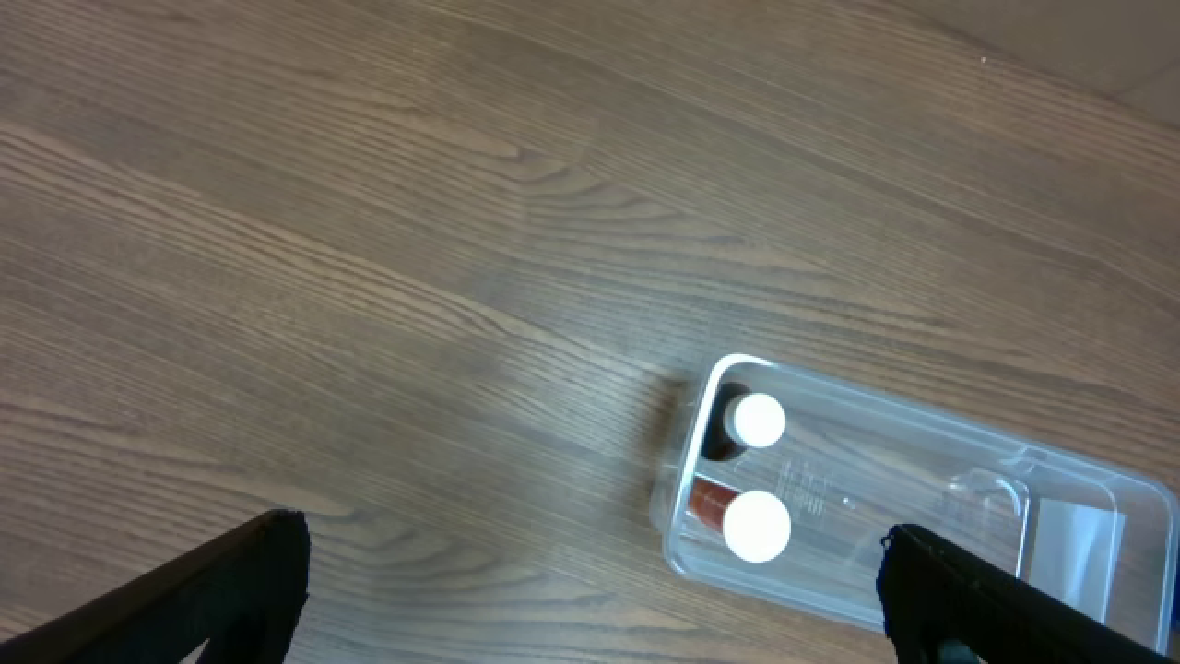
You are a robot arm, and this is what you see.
How much is the width of the white cap @ (756, 522)? (in m)
Best guess: 0.034 m.

